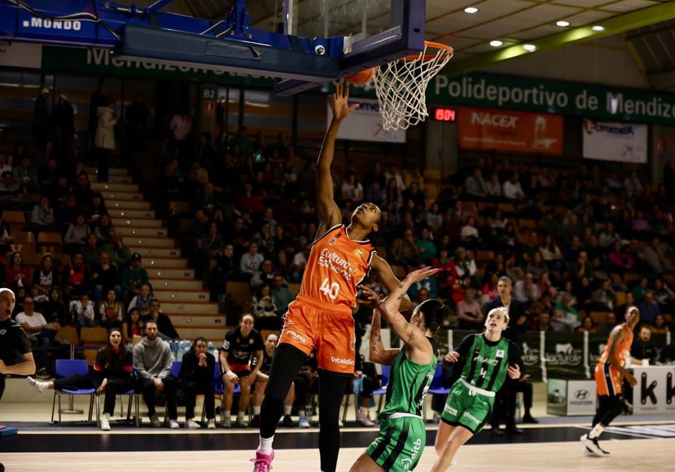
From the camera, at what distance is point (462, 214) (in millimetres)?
18922

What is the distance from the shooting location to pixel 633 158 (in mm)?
22625

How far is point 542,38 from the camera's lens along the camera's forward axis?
17.4 metres

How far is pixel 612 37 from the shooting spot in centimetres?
2183

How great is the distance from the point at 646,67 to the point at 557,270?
21.7 ft

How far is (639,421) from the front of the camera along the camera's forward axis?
14320 millimetres

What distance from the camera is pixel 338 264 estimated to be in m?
6.30

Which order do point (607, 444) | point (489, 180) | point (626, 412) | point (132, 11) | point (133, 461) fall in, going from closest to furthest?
point (132, 11) → point (133, 461) → point (607, 444) → point (626, 412) → point (489, 180)

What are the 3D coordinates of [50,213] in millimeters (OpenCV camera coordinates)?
(-4866, -387, 15445)

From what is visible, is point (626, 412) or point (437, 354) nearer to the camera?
point (437, 354)

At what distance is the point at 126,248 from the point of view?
1535 cm

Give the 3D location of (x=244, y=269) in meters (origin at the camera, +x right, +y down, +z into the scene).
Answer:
(-1.60, 0.58, 15.65)

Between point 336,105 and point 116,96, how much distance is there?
14603mm

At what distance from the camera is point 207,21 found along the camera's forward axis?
598 cm

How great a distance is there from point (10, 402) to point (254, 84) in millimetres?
8688

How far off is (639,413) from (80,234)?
9795 millimetres

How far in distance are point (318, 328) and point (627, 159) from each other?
18001mm

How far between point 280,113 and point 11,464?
13.6 meters

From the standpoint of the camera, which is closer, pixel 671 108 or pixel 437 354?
pixel 437 354

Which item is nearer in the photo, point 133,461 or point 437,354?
point 437,354

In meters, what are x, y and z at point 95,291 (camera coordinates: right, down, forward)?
(-3.73, 0.86, 14.05)

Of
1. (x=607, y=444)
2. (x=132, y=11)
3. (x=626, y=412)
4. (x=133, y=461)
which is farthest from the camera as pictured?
(x=626, y=412)

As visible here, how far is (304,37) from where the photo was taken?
20.9ft
